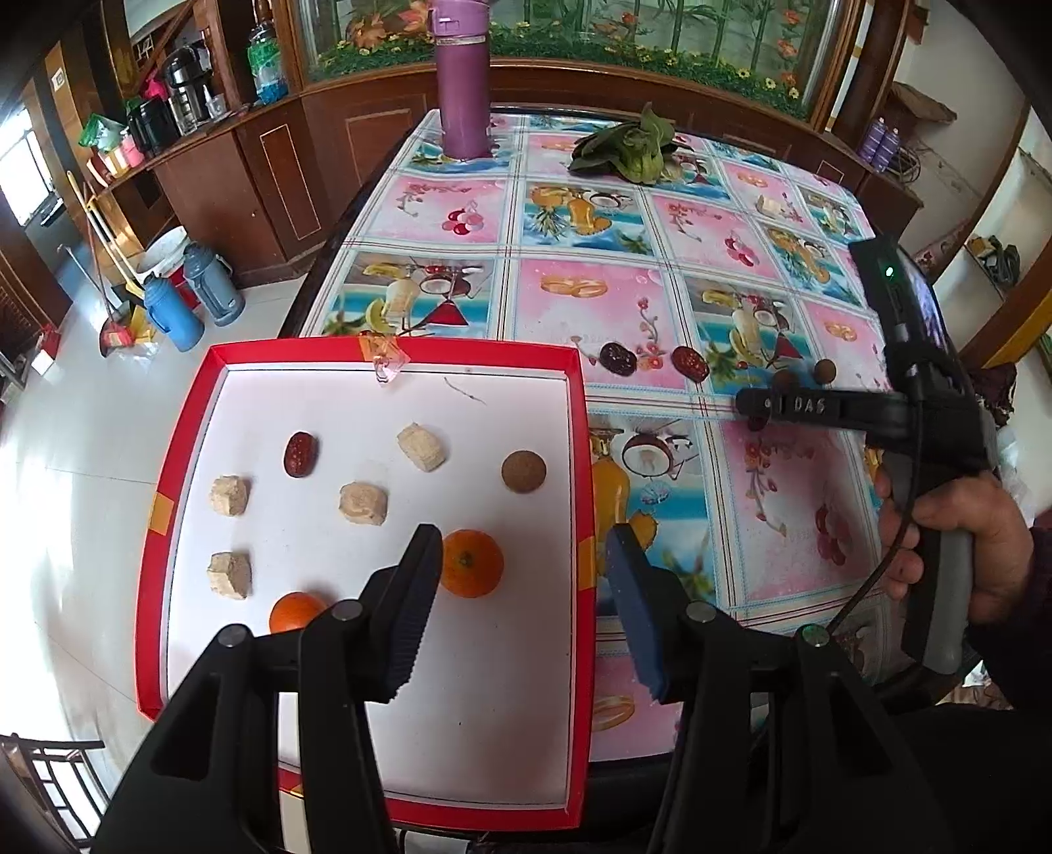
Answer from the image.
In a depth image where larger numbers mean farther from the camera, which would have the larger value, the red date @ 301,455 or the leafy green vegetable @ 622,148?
the leafy green vegetable
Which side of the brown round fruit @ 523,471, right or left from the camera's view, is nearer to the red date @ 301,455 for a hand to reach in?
left
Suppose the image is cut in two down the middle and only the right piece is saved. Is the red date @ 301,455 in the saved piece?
no
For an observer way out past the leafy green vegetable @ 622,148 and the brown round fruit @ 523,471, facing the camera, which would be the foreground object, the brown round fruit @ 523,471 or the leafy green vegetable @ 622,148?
the leafy green vegetable
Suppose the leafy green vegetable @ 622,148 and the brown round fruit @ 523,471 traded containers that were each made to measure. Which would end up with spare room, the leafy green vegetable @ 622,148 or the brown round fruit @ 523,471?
the brown round fruit
